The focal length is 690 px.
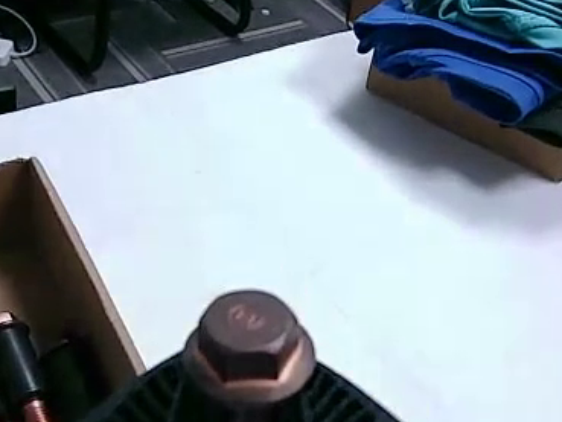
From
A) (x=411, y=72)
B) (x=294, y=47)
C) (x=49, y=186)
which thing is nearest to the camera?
(x=49, y=186)

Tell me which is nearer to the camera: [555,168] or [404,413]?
[404,413]

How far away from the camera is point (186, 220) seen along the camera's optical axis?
0.355m

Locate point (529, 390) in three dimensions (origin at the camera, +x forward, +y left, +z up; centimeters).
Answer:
(32.1, -11.5, -8.3)

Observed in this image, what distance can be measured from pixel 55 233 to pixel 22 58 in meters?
1.118

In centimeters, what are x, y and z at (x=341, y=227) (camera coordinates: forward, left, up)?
(37.2, -3.3, -0.9)

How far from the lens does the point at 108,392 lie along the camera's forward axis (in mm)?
270

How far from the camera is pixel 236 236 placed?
35.4cm

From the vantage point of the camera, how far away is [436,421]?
0.301 metres

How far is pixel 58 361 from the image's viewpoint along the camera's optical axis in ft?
0.892

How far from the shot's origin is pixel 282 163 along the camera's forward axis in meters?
0.398

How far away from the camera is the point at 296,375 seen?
4.52 inches

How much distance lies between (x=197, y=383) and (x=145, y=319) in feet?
0.662

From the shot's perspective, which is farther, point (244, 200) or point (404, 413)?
point (244, 200)

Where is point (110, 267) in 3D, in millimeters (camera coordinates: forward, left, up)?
(326, 81, -27)

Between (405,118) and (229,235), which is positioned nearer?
(229,235)

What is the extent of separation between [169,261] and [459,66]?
0.194 m

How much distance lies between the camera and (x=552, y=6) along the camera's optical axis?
395mm

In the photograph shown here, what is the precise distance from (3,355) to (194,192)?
13.6 centimetres

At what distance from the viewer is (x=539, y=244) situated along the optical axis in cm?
38.9

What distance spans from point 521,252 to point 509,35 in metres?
0.123

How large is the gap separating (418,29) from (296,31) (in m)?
1.194

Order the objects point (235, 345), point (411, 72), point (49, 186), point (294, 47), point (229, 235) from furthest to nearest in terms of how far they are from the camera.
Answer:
point (294, 47) > point (411, 72) > point (229, 235) > point (49, 186) > point (235, 345)
